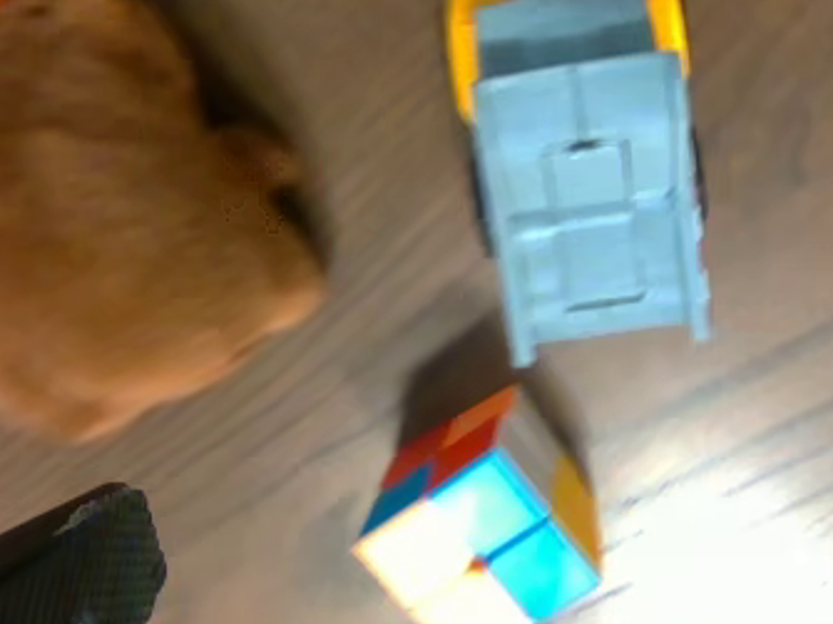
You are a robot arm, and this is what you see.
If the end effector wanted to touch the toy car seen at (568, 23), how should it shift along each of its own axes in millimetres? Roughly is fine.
8 mm to the right, 47 mm up, 105 mm forward
